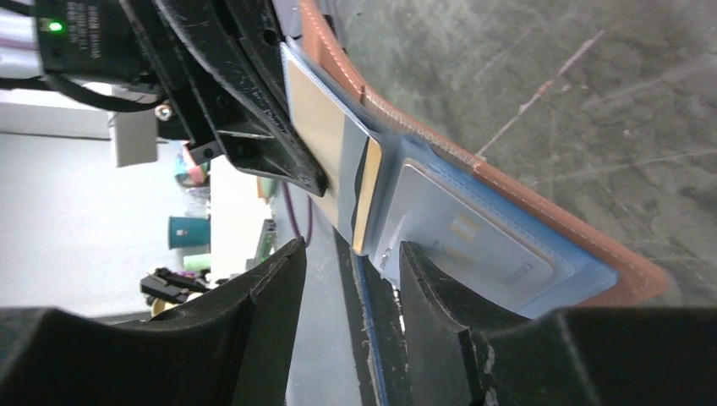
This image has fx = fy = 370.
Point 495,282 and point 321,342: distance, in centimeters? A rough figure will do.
43

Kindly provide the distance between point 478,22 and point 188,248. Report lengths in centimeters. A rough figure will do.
278

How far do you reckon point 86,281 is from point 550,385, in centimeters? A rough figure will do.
312

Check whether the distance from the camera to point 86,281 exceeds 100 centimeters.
Yes.

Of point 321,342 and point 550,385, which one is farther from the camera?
point 321,342

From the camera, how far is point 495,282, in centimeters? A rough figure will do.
12

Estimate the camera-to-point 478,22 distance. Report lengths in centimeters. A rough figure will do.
22

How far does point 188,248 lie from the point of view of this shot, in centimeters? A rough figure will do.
262

